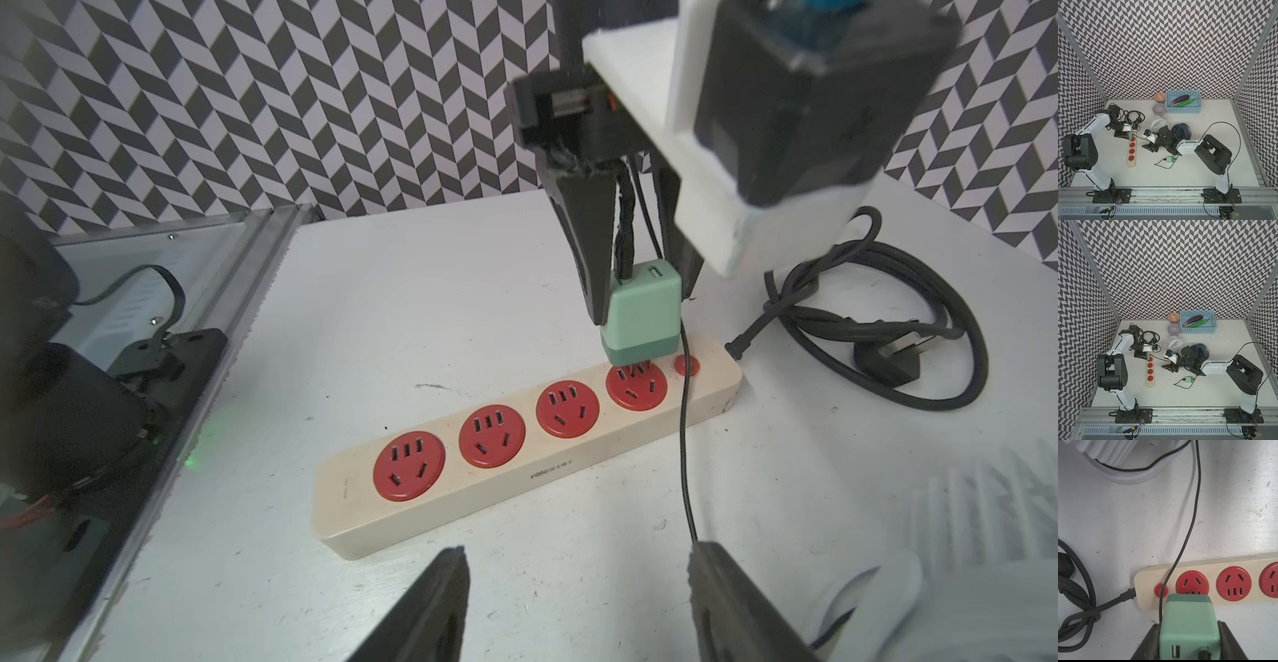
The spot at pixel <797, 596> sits seventeen centimetres from the camera.
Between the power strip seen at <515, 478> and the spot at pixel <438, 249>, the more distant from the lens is the spot at pixel <438, 249>.
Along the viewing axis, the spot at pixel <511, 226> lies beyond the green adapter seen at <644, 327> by twenty-two centimetres.
